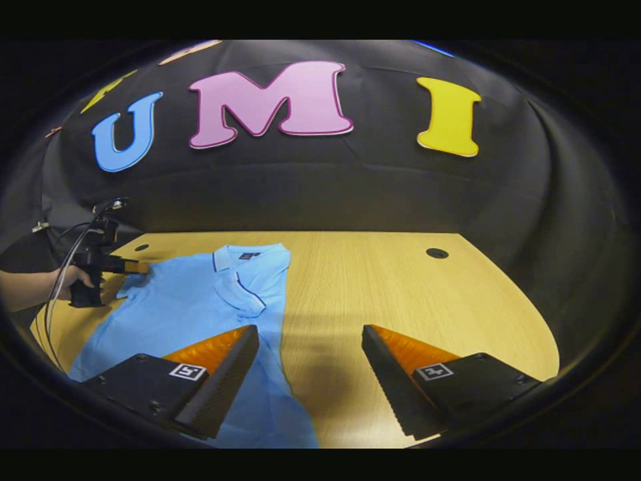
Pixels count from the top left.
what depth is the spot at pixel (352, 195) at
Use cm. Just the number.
50.4
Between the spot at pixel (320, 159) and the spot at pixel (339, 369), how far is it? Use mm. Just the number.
460
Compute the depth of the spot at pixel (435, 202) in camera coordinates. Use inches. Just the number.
19.3
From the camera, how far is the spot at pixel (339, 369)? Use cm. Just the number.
19.0
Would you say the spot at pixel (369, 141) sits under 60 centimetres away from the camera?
yes
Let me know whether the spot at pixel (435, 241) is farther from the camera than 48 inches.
no
